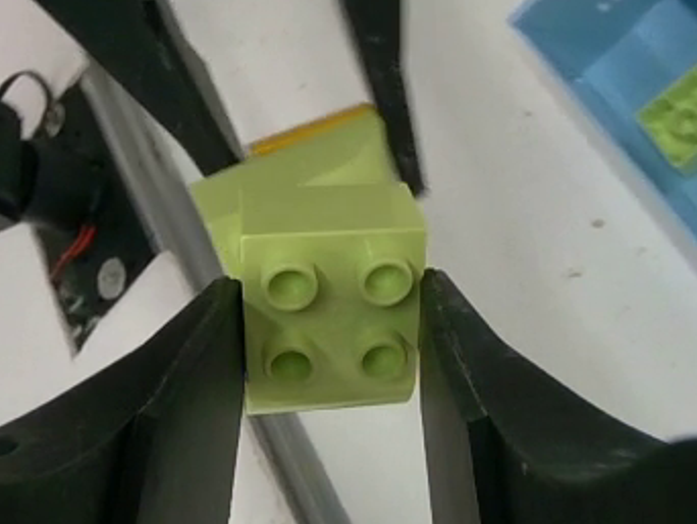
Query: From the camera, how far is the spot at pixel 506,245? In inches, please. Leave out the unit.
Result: 16.3
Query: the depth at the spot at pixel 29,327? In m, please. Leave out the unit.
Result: 0.665
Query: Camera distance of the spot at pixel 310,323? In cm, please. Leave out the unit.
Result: 14.0
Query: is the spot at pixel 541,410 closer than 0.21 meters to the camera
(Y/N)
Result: Y.
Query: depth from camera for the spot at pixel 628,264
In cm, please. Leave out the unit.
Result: 37.3
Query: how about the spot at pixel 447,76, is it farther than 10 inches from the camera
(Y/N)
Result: Y.
